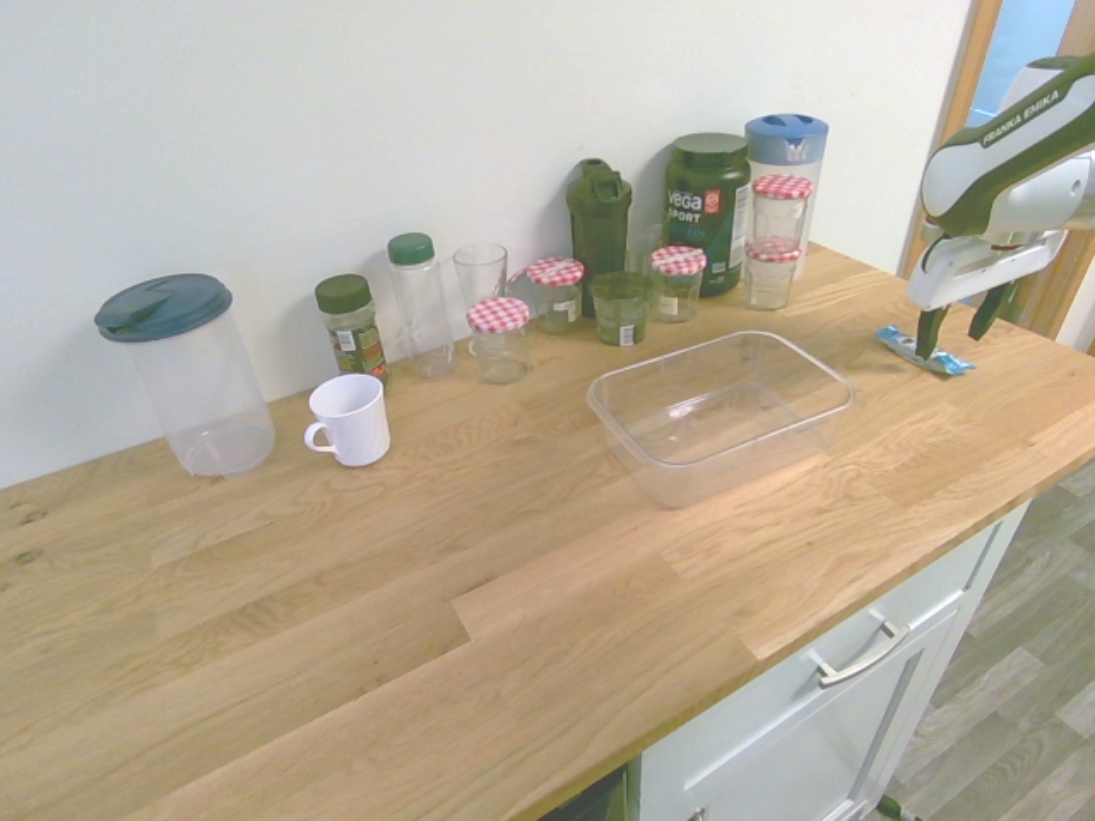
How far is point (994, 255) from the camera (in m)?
0.762
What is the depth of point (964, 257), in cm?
73.8
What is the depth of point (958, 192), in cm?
61.0
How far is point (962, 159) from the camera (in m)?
0.604
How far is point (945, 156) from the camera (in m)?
0.626
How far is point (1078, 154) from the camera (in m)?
0.505
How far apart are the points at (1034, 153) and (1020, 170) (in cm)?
1.9
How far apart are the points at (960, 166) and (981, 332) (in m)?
0.350
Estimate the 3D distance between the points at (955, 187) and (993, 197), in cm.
3.6
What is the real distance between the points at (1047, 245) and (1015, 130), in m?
0.318
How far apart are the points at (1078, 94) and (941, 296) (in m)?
0.308
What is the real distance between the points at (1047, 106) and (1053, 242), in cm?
34.6
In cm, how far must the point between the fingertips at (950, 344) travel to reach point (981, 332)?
4.2
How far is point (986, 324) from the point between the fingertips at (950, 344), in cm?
4.8
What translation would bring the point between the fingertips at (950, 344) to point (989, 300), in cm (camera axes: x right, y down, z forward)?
3.3, -5.3, -2.8
